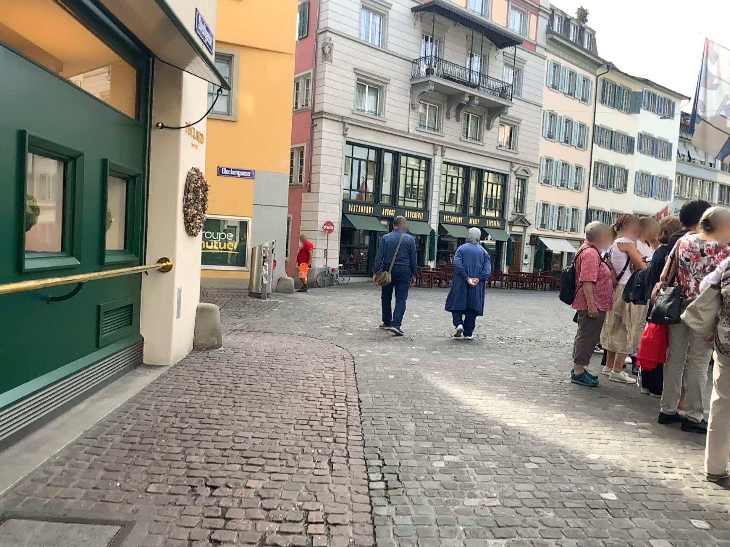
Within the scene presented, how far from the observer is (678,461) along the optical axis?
3756 millimetres

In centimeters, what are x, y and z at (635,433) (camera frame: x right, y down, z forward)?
(195, 113, 429)

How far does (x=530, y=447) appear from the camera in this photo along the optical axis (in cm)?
397

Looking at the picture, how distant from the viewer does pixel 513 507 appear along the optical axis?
3066 millimetres

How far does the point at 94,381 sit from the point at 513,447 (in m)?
3.02

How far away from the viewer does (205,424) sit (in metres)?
4.18

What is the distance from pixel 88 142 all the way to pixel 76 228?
0.62 metres

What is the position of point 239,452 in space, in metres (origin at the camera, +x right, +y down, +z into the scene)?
(-0.73, 1.09, 3.71)

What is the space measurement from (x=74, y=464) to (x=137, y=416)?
0.90 metres

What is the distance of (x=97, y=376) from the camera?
4531 mm

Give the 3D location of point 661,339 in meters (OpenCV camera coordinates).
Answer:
(2.26, 0.49, 4.54)

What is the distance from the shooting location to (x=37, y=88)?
358cm

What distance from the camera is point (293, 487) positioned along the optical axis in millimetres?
3260

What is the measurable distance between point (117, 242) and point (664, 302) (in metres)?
4.25

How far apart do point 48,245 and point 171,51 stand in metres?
1.63

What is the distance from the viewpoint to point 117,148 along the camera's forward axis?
4.83 meters

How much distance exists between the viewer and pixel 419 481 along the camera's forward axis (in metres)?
3.40

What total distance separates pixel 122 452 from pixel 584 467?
107 inches
